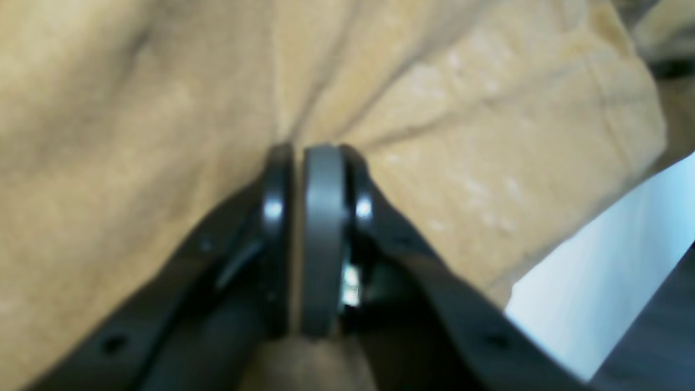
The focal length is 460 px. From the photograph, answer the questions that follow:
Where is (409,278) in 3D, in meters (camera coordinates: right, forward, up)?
(0.010, 0.080, -0.014)

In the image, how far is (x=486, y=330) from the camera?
0.223ft

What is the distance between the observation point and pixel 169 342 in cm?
6.5

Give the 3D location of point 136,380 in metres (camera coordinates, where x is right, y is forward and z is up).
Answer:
(-0.027, 0.056, -0.024)

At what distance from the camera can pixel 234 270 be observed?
0.09m

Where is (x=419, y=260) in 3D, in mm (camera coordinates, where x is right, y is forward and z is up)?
(13, 84, -12)

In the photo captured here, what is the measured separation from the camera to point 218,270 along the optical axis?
8.1 centimetres

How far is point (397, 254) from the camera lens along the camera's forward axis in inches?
3.38

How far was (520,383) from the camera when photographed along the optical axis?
5.9cm

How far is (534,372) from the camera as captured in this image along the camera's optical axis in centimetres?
6.1

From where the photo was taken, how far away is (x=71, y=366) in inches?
2.19

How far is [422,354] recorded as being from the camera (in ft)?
0.24
